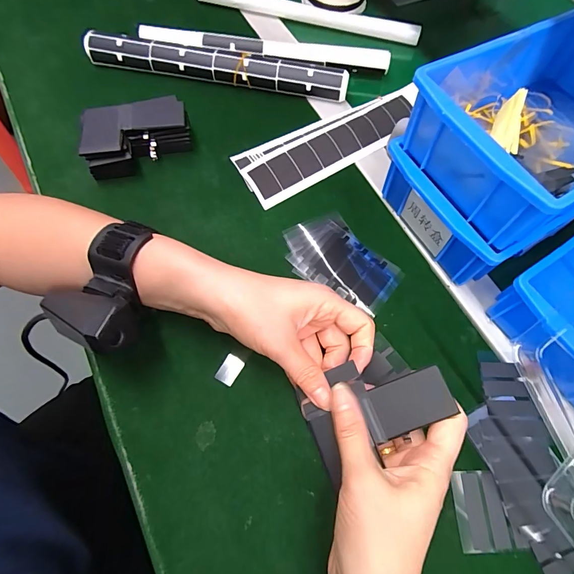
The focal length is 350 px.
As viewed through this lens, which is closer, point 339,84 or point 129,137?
point 129,137

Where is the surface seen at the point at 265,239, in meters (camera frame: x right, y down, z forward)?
(-0.020, -0.046, 0.340)

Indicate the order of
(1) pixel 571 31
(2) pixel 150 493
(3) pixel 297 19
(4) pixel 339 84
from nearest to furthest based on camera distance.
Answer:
(2) pixel 150 493, (1) pixel 571 31, (4) pixel 339 84, (3) pixel 297 19

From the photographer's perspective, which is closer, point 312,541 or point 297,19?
point 312,541

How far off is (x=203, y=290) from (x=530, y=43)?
1.045 ft

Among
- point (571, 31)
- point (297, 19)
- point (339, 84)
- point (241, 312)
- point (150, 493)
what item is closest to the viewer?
point (241, 312)

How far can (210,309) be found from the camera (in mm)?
231

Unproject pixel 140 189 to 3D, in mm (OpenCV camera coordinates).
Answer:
(-145, -97, 361)

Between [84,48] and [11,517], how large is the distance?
0.458 meters

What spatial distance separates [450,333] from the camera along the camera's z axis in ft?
0.983

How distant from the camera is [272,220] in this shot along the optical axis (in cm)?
34.9

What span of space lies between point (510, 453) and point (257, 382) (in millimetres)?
200

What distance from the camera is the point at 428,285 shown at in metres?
0.320

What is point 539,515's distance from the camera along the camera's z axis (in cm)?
24.0

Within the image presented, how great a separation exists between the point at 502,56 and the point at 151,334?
357 millimetres

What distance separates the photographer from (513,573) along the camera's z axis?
229mm

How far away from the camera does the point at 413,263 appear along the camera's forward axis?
1.086 ft

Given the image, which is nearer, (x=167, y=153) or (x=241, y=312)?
(x=241, y=312)

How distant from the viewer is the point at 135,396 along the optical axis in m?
0.278

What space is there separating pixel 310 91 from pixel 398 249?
8.33 inches

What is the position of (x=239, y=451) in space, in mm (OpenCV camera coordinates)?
(-35, 122, 262)

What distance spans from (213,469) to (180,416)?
4.6 cm

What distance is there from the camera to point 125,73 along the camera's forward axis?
16.94 inches
